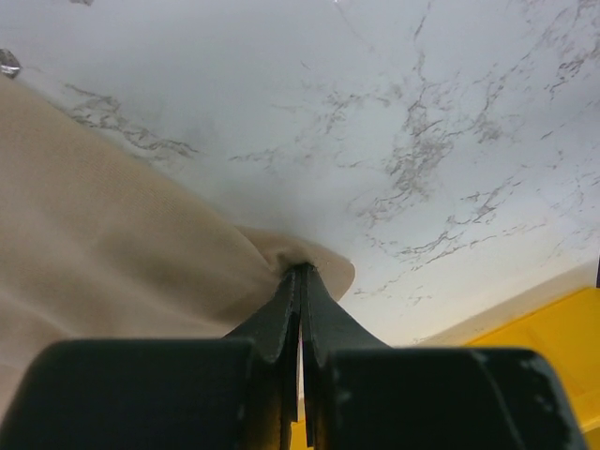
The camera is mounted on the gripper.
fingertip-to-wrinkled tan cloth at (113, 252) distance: 6.9 centimetres
